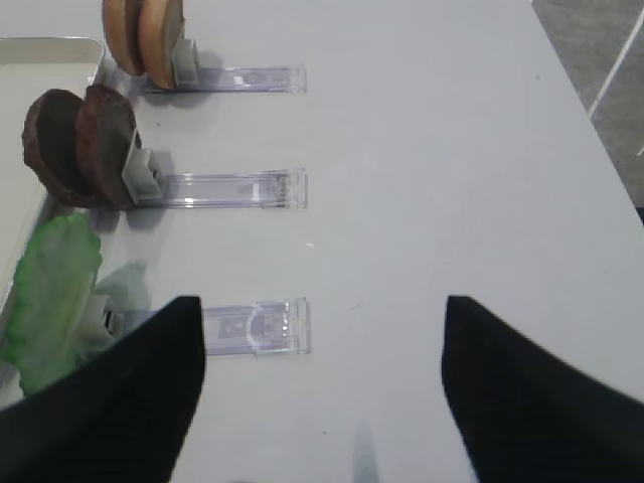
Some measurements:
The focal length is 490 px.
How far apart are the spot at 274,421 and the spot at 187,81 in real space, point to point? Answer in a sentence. The 3D distance between the spot at 274,421 and the spot at 187,81 comes to 0.316 meters.
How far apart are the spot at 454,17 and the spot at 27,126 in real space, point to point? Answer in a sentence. The 3D distance between the spot at 454,17 and the spot at 27,126 comes to 0.457 meters.
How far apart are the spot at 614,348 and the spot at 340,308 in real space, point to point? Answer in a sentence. The 3D distance between the spot at 614,348 and the spot at 340,308 comes to 0.184 meters.
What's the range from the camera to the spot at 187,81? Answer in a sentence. The distance from the camera to the spot at 187,81 is 0.458 meters.
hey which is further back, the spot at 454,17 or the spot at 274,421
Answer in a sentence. Between the spot at 454,17 and the spot at 274,421, the more distant from the lens is the spot at 454,17.
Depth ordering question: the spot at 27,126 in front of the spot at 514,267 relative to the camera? yes
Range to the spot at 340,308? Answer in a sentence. In camera coordinates, the spot at 340,308 has a depth of 0.333 meters.
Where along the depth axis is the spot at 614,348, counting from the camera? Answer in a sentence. The z-distance from the camera to the spot at 614,348 is 0.330 meters.
